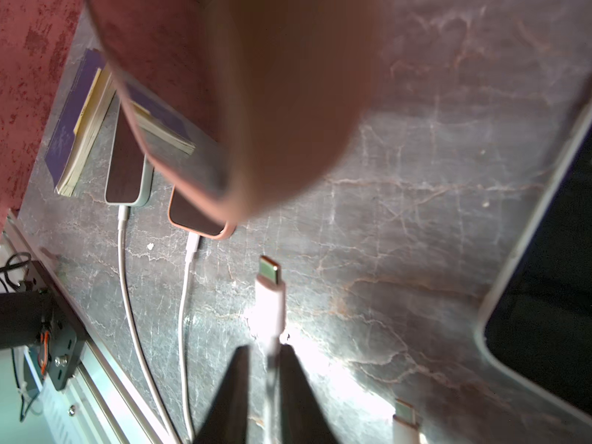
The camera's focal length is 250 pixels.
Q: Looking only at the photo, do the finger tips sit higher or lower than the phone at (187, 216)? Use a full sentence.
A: The finger tips are lower in the photo.
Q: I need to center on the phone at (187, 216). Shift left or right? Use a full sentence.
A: Compared with the jaws, the phone at (187, 216) is off to the left.
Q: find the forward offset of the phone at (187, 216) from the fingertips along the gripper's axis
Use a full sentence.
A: Depth-wise, along the approach, the phone at (187, 216) lies in front of the fingers by 5.2 inches.
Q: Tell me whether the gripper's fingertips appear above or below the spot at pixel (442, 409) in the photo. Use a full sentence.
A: The gripper's fingertips appear above the spot at pixel (442, 409) in the photo.
